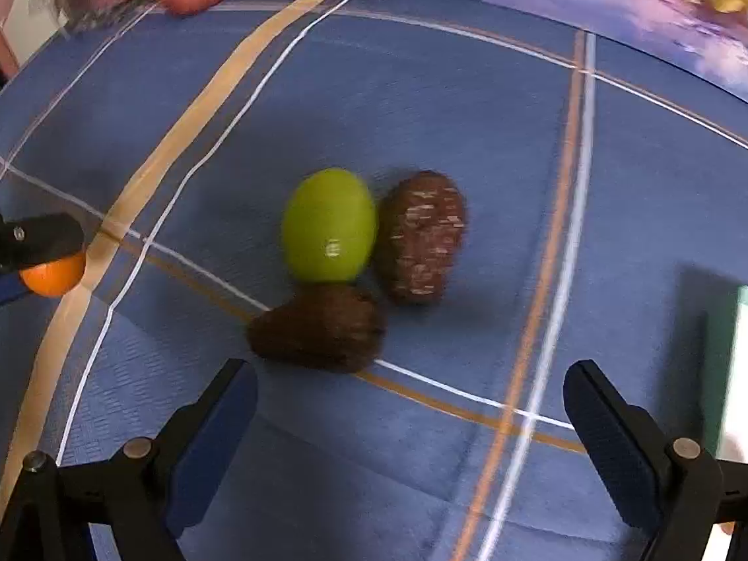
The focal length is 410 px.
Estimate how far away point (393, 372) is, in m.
0.16
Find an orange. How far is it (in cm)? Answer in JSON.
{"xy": [66, 276], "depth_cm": 12.8}
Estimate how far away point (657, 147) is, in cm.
21.4
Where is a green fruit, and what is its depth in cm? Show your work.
Pixel: (330, 214)
Edge pixels: (282, 225), (377, 225)
Size in pixels = 377 − 282 = 95 px
Real size ≈ 3.9 cm
Distance from the camera = focal length × real size / size in pixels = 410 × 3.9 / 95 = 16.8 cm
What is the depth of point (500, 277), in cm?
17.7
